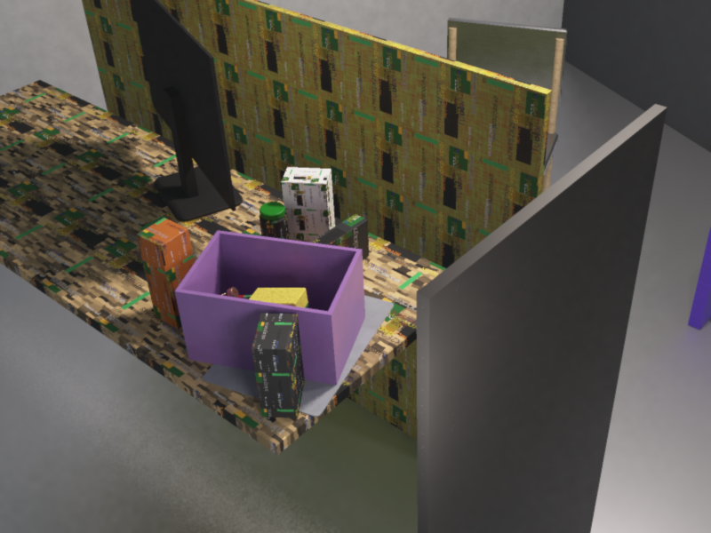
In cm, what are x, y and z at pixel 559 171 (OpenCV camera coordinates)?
(89.4, -41.9, 396.8)

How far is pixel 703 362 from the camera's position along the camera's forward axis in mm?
2974

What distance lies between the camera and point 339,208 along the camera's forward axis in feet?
8.080

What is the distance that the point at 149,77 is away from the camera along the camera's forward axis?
2.315m

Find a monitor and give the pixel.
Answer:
(187, 114)

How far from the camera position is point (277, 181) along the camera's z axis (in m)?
2.599

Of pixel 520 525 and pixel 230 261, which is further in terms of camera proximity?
pixel 230 261

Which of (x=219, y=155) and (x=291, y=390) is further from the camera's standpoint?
(x=219, y=155)

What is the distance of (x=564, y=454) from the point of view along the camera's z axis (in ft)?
5.604

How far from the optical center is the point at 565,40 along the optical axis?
10.156 feet

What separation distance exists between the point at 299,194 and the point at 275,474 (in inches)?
41.66

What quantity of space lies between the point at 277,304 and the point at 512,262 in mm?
535

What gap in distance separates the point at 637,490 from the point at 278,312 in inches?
57.29

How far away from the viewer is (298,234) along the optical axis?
2036mm

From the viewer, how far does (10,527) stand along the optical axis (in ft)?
8.432

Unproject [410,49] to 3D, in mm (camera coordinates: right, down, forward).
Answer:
(122, -486, 2025)

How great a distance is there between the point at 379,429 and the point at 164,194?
1.044 m

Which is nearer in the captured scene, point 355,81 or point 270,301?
point 270,301
